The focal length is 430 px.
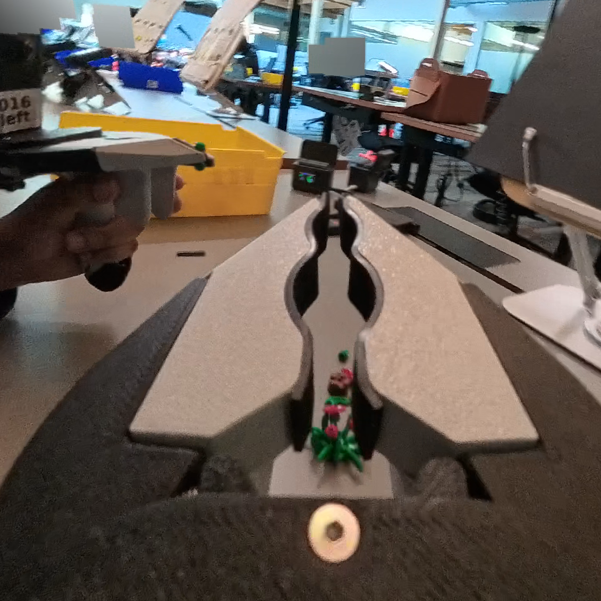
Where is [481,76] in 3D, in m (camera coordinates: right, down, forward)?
(1.060, -1.314, 2.238)

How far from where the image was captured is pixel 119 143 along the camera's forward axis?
0.874 feet

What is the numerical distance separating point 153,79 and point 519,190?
76.95 inches

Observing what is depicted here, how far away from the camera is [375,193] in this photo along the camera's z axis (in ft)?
2.853

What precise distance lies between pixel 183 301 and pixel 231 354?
0.019 metres

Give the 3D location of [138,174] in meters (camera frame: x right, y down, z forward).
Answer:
(-0.105, -0.085, 0.280)

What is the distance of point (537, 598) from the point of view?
48mm

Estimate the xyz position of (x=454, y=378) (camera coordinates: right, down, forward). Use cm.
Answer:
(2.7, 1.3, 7.4)

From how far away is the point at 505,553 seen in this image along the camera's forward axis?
0.051m

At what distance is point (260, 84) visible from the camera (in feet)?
13.549

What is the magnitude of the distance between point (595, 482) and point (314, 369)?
302 millimetres

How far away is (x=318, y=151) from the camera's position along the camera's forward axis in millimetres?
799

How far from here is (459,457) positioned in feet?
0.212

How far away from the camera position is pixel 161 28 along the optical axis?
7.179 ft

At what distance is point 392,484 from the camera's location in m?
0.274
